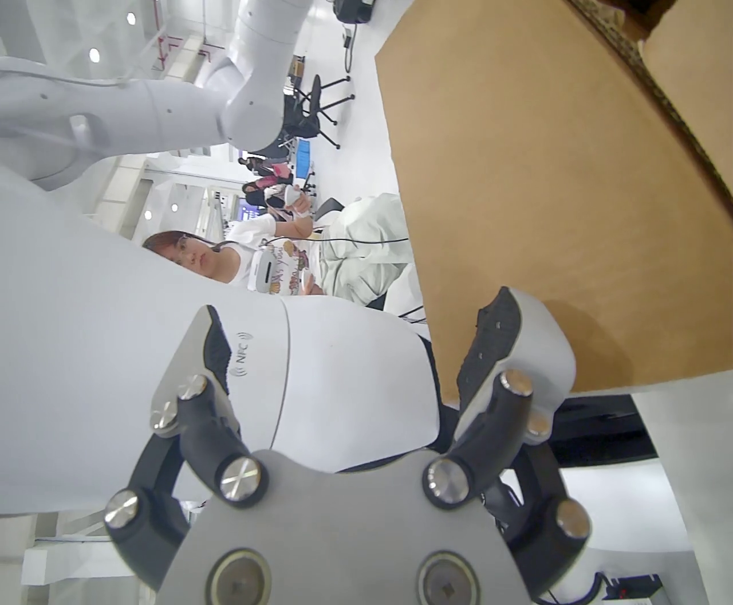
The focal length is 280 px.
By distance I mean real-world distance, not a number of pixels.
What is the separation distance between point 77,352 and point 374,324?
26.0 centimetres

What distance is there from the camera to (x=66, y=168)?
0.991 feet

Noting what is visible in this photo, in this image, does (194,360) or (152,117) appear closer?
(194,360)

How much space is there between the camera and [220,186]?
197.07 inches

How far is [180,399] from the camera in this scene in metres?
0.076

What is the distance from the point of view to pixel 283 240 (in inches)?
42.15

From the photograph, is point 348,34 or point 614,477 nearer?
point 614,477

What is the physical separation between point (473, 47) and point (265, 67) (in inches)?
12.19

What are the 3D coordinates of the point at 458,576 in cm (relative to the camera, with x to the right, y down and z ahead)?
(1.9, 5.0, 4.4)

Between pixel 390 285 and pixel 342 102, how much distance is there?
10.018 feet

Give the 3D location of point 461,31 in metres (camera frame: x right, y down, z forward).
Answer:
(0.068, -0.165, 0.154)

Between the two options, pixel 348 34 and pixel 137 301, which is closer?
pixel 137 301

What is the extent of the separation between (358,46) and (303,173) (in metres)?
1.903

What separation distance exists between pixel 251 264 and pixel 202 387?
3.284 ft

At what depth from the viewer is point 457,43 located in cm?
15.7

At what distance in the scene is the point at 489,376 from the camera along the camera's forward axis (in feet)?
0.249

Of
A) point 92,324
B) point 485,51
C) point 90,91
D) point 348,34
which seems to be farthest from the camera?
point 348,34

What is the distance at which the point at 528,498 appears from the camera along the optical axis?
0.220ft

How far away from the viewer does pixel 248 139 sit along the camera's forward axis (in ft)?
1.322

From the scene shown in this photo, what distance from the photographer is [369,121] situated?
7.469 ft

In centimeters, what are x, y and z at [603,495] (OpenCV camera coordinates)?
(41.3, 32.7, 39.6)

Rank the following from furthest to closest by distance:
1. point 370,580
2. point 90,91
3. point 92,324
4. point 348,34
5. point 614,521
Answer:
1. point 348,34
2. point 614,521
3. point 90,91
4. point 92,324
5. point 370,580

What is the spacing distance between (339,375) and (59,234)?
26.1 cm
